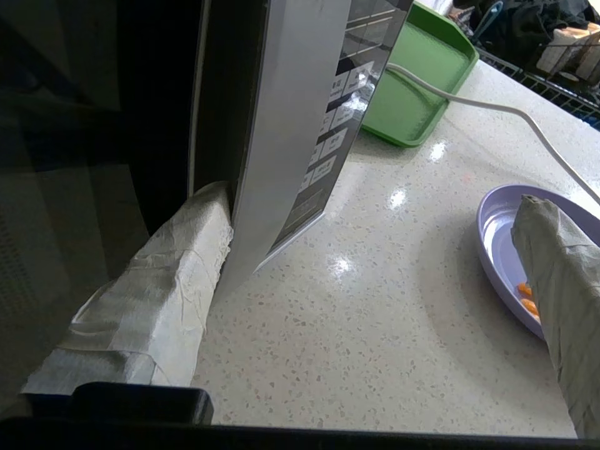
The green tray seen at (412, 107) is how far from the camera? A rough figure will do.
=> Approximately 47 centimetres.
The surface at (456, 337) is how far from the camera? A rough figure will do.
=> Approximately 28 centimetres.
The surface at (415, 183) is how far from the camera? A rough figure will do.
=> Approximately 38 centimetres.
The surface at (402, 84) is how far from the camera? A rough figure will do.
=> Approximately 50 centimetres.
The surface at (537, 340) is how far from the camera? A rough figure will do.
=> Approximately 30 centimetres.
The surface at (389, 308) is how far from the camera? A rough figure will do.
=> Approximately 28 centimetres.
